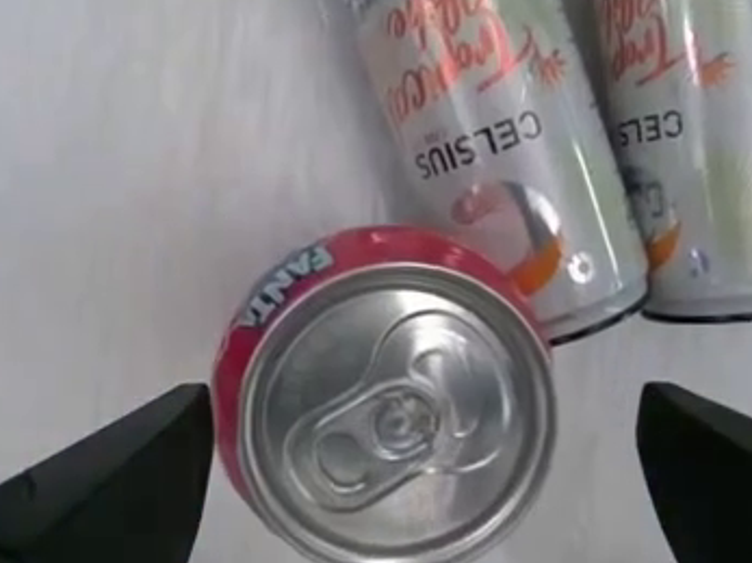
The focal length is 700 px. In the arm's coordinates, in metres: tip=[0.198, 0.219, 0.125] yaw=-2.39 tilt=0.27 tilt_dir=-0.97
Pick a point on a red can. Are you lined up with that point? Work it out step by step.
Red can: at (382, 384)
Going straight down, the gripper lands at: (419, 391)
Gap right in the image ≈ -0.006 m
Gap up in the image ≈ 0.002 m
Image right, in the arm's axes = (cos(yaw), sin(yaw)) = (cos(-2.39), sin(-2.39)) = (-0.731, -0.683)
Image up, in the arm's axes = (-sin(yaw), cos(yaw)) = (0.683, -0.731)
Move = gap right × image right + gap up × image up = -0.006 × (-0.731, -0.683) + 0.002 × (0.683, -0.731) = (0.006, 0.003) m
New position = tip + move = (0.198, 0.219) + (0.006, 0.003) = (0.204, 0.222) m
Distance to move = √(0.006² + 0.003²) = 0.007 m
Lined up (within 0.02 m)? 0.007 < 0.02, so yes
